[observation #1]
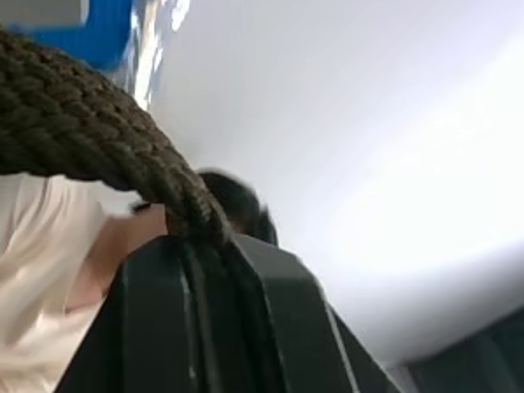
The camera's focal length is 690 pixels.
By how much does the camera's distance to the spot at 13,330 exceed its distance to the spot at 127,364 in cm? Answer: 91.0 centimeters
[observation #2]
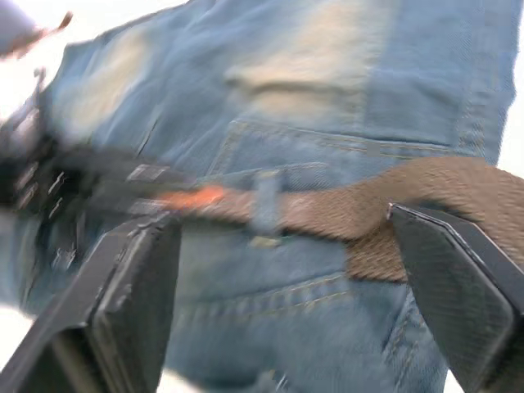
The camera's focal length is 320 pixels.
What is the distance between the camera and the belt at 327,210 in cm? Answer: 15.2 centimeters
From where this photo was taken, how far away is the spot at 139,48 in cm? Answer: 38.1 centimeters
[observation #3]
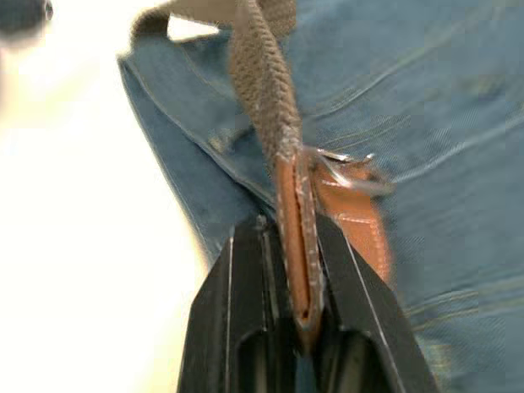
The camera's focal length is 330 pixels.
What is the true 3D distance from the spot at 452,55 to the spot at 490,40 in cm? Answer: 2.4 centimeters
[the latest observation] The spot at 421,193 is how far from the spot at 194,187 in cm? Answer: 11.6 centimeters
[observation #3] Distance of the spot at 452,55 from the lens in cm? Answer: 19.2 centimeters
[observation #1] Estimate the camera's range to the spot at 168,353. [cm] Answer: 6.5 centimeters
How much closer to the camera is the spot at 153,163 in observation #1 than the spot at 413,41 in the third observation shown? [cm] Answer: 12.2 centimeters
